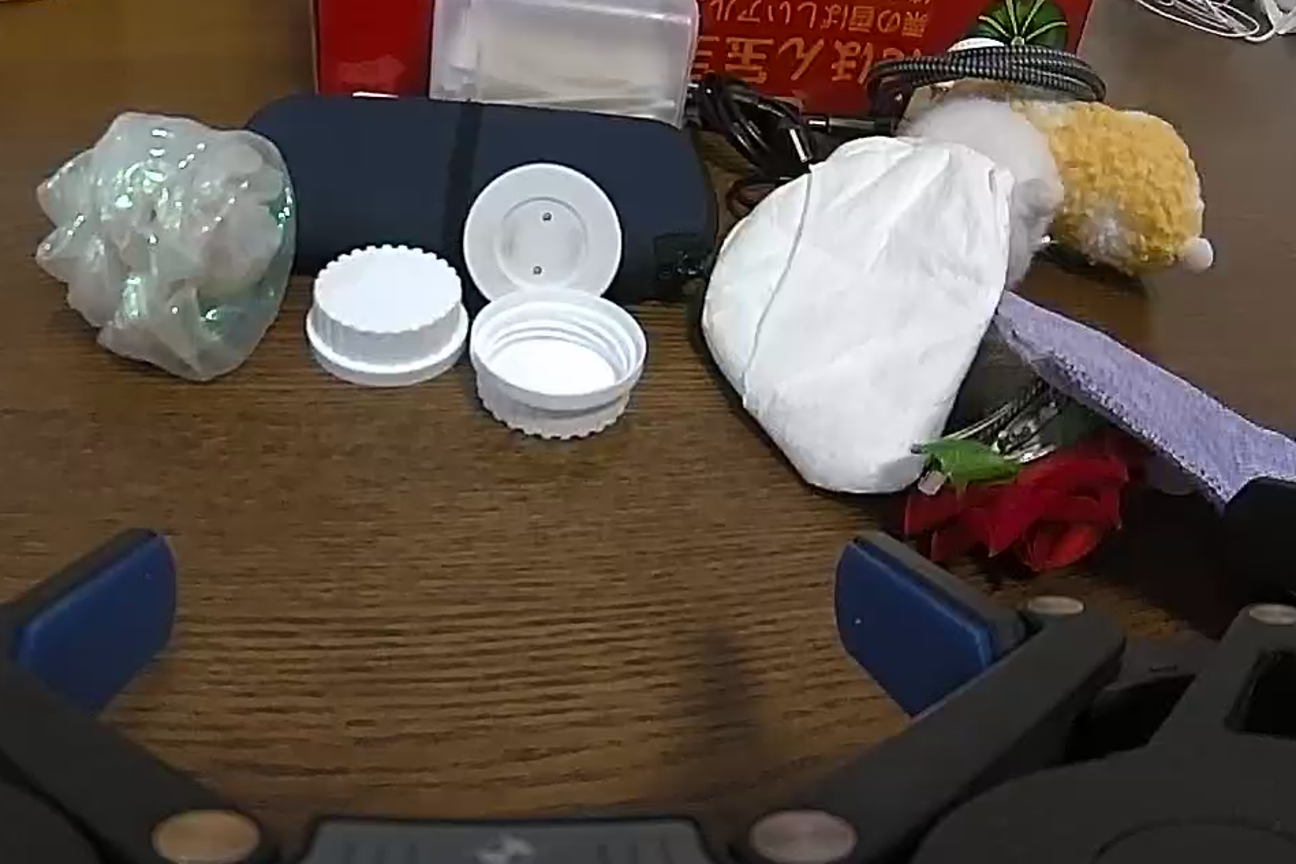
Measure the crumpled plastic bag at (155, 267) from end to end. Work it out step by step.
Actual size ≈ 5.9 cm
Endpoints: (136, 360), (188, 119)
Size in pixels = √((188 - 136)² + (360 - 119)²) = 247 px
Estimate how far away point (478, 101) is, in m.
0.30
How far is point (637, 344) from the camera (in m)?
0.24
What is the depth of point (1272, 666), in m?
0.07
